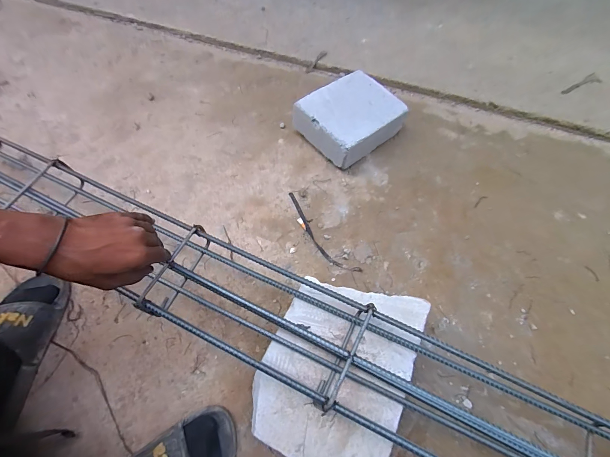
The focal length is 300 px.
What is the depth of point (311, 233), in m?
0.600
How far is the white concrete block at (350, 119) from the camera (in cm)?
68.1
